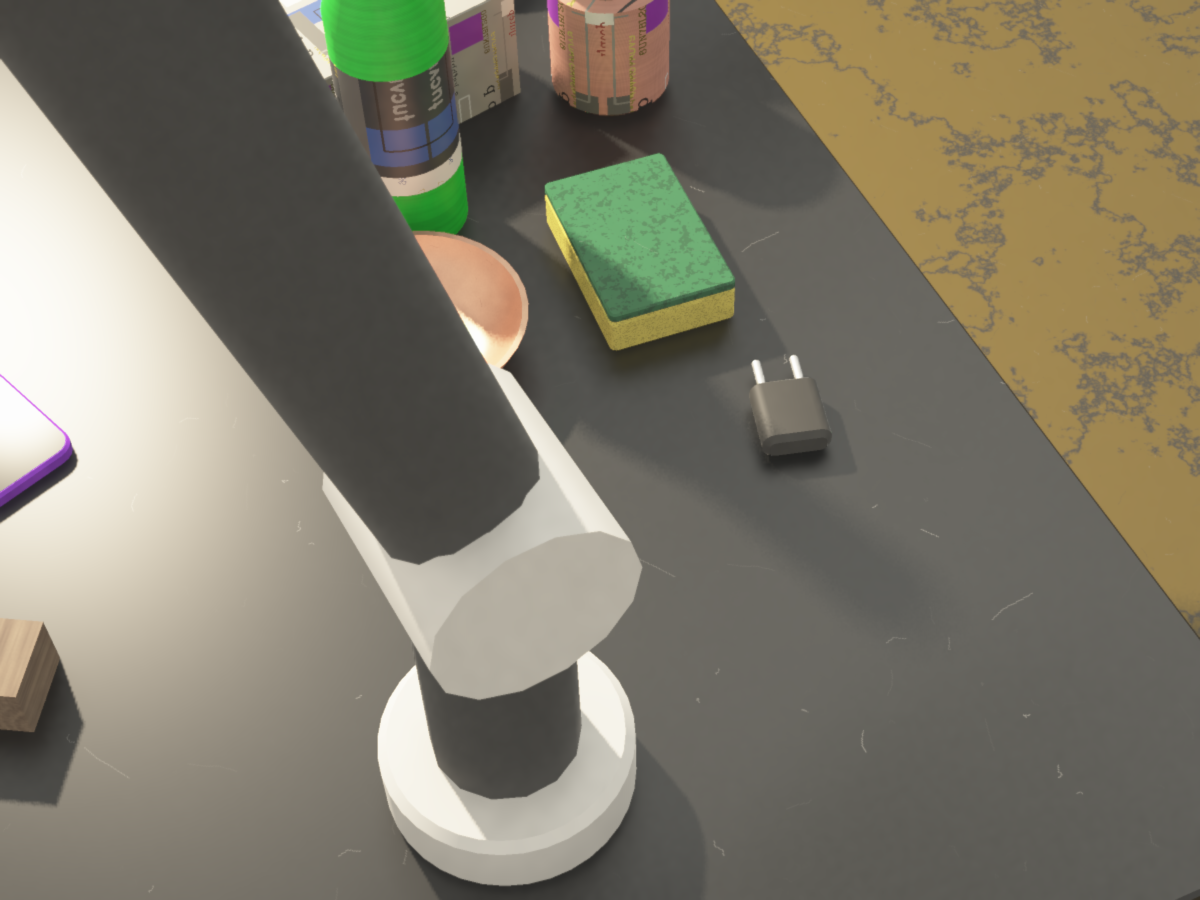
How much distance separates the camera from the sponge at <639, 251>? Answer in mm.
Estimated at 927 millimeters.

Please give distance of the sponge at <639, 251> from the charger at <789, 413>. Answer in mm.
Best guess: 122 millimeters.

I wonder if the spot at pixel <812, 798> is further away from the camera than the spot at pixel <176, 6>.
yes

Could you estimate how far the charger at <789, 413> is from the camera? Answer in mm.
Somewhere near 873 millimeters.

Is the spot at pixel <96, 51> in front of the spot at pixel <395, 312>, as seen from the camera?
yes

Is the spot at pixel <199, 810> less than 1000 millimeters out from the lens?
yes

